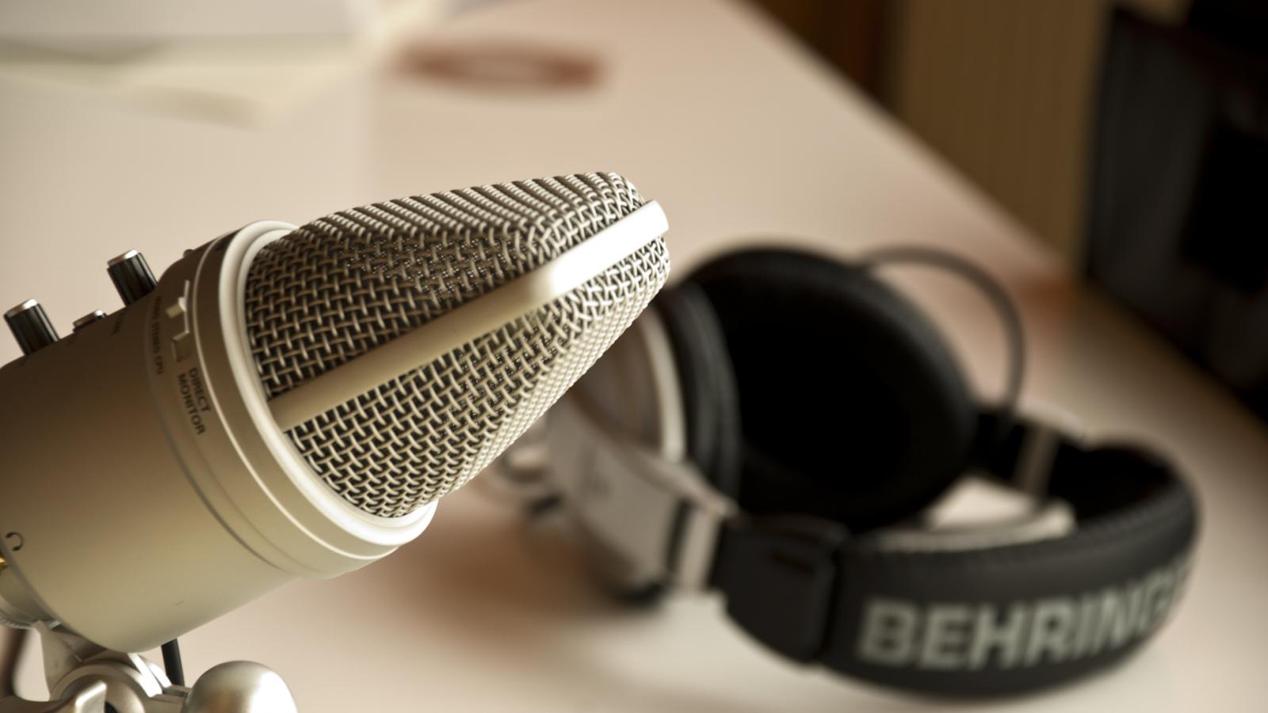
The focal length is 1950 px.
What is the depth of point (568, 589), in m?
0.506
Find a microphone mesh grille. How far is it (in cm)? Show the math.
Location: (424, 284)
Edge pixels: (268, 394), (640, 204)
Size in pixels = sqrt((640 - 268)^2 + (394 - 204)^2) = 418 px
Real size ≈ 7.0 cm
Depth = focal length * real size / size in pixels = 1950 * 7.0 / 418 = 32.7 cm
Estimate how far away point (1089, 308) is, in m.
0.693
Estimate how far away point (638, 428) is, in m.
0.475
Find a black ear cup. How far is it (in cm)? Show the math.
Location: (834, 390)
Edge pixels: (732, 255), (922, 506)
Size in pixels = sqrt((922 - 732)^2 + (506 - 255)^2) = 315 px
Real size ≈ 8.6 cm
Depth = focal length * real size / size in pixels = 1950 * 8.6 / 315 = 53.2 cm
